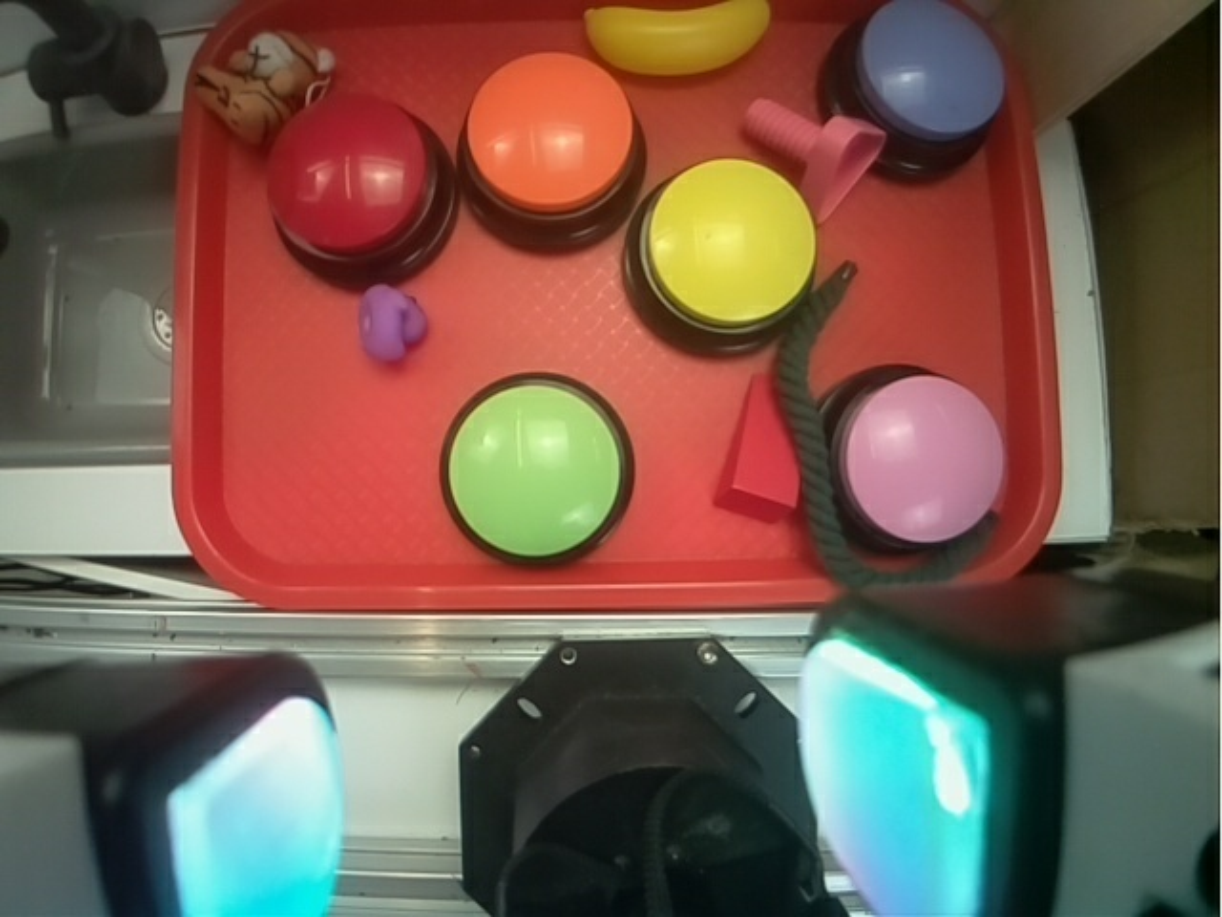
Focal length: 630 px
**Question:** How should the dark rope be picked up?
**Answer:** Pinch it firmly and lift slowly.

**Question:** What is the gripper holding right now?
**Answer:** Nothing, it's empty.

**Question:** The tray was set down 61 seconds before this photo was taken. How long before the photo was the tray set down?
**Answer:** It was set down 61 seconds before the photo.

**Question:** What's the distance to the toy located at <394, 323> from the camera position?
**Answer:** 0.265 metres.

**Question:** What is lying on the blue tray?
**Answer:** The tray is red, not blue, and it holds round buttons and several small objects.

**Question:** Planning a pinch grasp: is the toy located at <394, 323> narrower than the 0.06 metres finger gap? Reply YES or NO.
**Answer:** YES.

